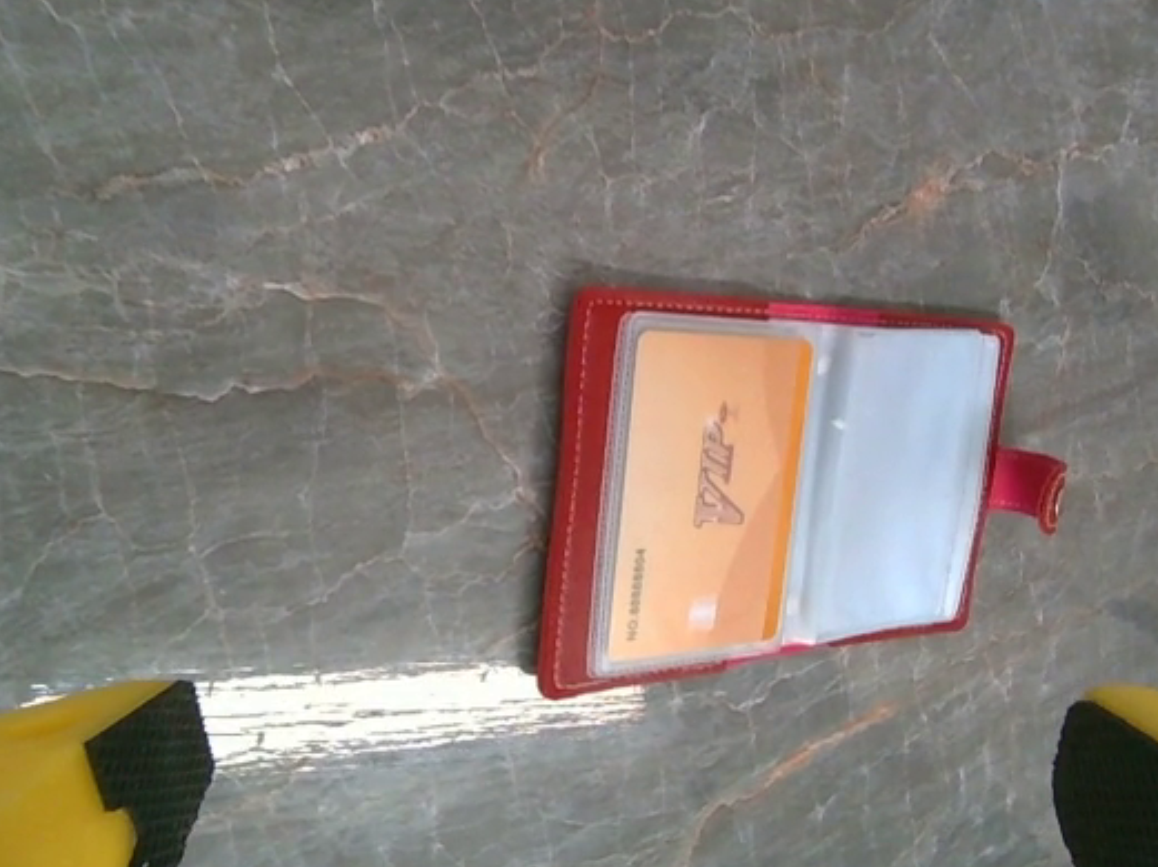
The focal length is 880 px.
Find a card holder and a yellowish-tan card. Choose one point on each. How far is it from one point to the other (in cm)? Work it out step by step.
Card holder: at (776, 476), depth ≈ 23.9 cm
Yellowish-tan card: at (716, 403), depth ≈ 22.6 cm
Difference across the image ≈ 2.7 cm
Depth difference = 23.9 − 22.6 = 1.3 cm
Distance = √(difference across the image² + depth difference²) = √(2.7² + 1.3²) = 3.0 cm
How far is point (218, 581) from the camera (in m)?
0.185
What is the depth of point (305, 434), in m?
0.188
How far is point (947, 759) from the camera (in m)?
0.313
